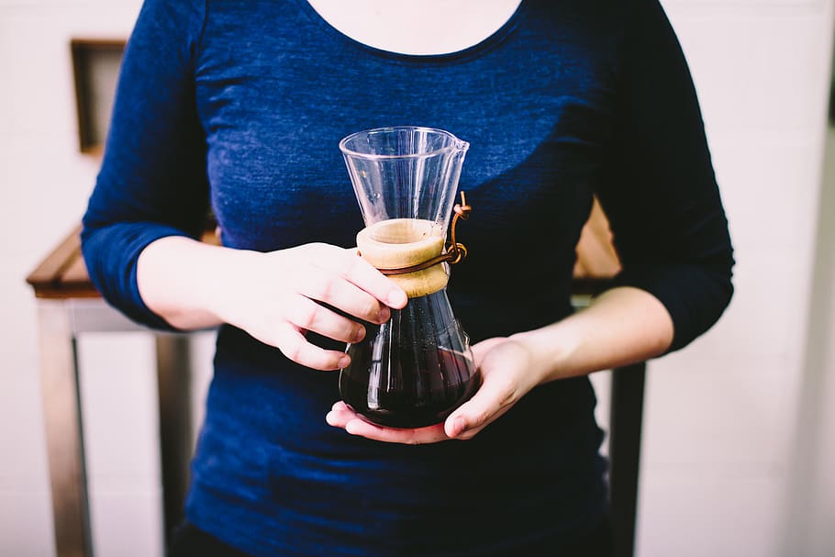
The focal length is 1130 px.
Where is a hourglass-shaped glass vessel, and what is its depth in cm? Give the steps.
Pixel: (395, 245)
Opposite edges: (403, 127), (411, 427)
Apparent size = sqrt((411 - 403)**2 + (427 - 127)**2) = 300 px
True size ~ 21.3 cm
Depth = focal length * true size / apparent size = 1130 * 21.3 / 300 = 80.2 cm
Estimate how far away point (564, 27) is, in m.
0.929
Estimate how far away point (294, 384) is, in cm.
96.1
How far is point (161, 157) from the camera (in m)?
0.966
